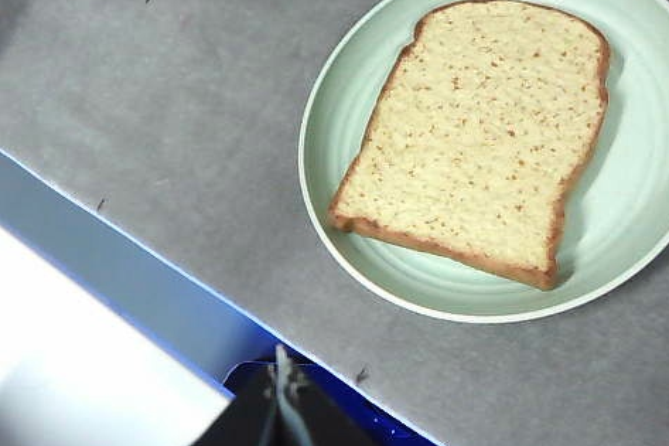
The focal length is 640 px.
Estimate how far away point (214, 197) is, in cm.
40.1
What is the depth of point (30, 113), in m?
0.486
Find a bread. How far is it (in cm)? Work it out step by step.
Position in the image: (485, 123)
Opposite edges: (439, 254), (514, 0)
Span in pixels = √((514 − 439)² + (254 − 0)²) = 265 px
Real span ≈ 14.2 cm
Distance = focal length × real span / span in pixels = 640 × 14.2 / 265 = 34.3 cm
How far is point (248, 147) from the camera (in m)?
0.400
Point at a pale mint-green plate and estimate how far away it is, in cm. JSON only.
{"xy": [640, 189], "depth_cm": 30.0}
